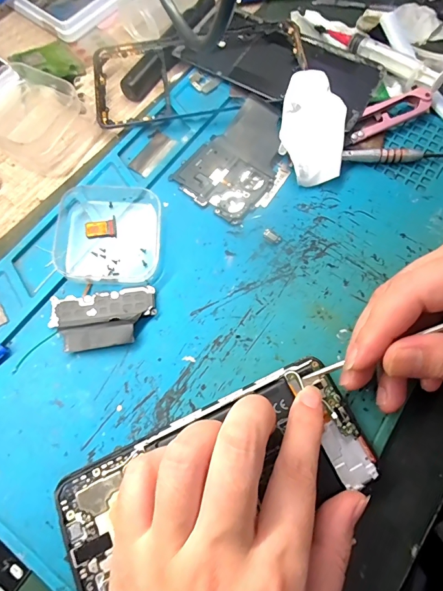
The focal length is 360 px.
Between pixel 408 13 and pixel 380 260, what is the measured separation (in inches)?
9.29

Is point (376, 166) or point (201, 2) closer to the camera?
point (376, 166)

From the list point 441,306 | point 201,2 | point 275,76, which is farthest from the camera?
point 201,2

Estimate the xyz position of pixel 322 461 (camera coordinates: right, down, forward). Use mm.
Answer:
(51, 84, 183)

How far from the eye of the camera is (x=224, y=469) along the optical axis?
5.34 inches

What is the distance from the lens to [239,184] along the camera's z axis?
9.84 inches

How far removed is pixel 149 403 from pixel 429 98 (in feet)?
0.93

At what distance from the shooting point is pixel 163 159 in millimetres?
260

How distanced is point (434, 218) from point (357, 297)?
0.08 meters

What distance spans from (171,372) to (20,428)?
8.6 cm

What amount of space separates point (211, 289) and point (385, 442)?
0.422 ft

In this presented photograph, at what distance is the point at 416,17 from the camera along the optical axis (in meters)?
0.31

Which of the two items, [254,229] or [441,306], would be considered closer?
[441,306]

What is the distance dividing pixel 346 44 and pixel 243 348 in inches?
10.24

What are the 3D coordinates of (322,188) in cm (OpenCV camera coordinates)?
(7.0, -7.4, 25.0)

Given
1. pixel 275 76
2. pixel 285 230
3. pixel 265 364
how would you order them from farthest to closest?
pixel 275 76
pixel 285 230
pixel 265 364

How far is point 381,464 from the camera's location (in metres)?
0.19

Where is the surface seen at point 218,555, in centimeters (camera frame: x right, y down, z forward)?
(-0.1, 9.3, 12.9)

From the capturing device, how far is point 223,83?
0.913 ft

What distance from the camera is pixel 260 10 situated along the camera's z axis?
0.32m

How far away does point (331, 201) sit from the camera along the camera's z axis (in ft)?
0.81

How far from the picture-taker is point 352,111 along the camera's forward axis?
0.853ft

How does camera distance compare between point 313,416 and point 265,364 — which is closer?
point 313,416
